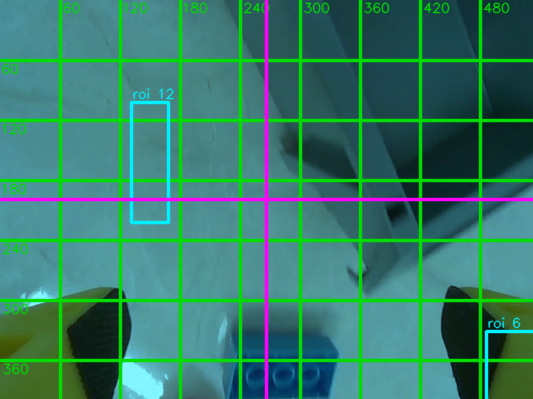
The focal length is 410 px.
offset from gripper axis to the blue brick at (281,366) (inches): left by 0.0; down by 5.4
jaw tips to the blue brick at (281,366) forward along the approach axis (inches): 3.4
